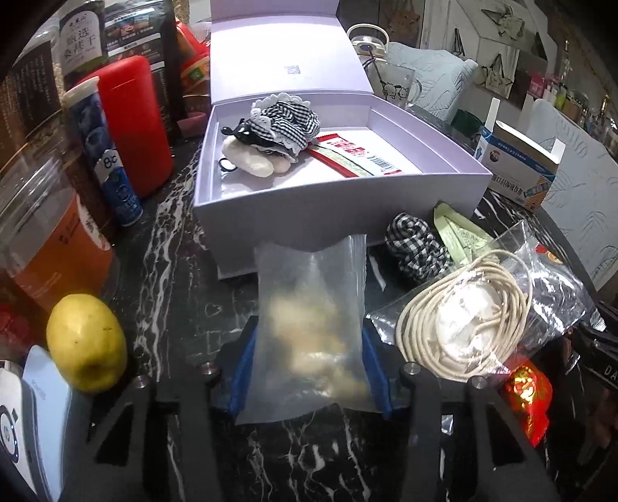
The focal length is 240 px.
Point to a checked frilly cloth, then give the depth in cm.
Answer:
[286, 119], 19.7 cm

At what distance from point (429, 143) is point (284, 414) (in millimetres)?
270

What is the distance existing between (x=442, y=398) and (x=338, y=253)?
0.270 feet

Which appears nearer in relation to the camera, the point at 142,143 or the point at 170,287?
the point at 170,287

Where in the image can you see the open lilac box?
(331,216)

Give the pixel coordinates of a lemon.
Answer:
(87, 341)

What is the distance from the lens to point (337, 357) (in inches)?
4.11

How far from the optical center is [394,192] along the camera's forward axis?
0.13 m

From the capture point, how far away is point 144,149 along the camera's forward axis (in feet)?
0.57

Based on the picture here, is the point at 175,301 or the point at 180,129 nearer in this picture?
the point at 175,301

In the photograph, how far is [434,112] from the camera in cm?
47.0

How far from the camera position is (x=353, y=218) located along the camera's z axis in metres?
0.14

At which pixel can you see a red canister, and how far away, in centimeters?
(135,124), 15.0 centimeters

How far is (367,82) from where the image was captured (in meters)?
0.27

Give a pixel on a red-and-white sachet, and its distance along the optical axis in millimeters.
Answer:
(355, 159), 220 millimeters

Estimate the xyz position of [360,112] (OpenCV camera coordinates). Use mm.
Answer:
(76, -214, 289)

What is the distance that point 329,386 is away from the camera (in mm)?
101

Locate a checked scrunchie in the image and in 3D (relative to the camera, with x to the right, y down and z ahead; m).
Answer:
(415, 243), at (0.064, -0.010, 0.131)

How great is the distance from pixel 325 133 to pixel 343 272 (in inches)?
9.68

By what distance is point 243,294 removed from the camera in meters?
0.14

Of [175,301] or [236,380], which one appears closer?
[236,380]

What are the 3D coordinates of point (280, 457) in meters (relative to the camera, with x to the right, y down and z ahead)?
(-0.013, 0.094, 0.084)

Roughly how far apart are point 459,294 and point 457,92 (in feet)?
1.93
